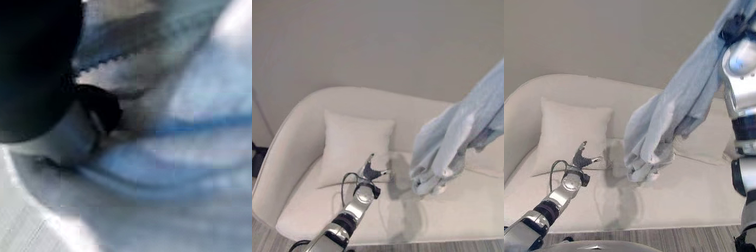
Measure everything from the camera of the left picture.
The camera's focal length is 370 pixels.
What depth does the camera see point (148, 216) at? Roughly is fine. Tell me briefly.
Depth: 8 cm.
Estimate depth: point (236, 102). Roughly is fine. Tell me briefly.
Approximately 8 cm.
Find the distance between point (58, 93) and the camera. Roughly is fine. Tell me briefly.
Point (58, 93) sits about 9 cm away.
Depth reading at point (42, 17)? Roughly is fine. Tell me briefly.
Estimated at 7 cm.
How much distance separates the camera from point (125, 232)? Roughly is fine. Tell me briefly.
9 cm, roughly.
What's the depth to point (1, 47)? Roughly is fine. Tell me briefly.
It's roughly 7 cm from the lens.
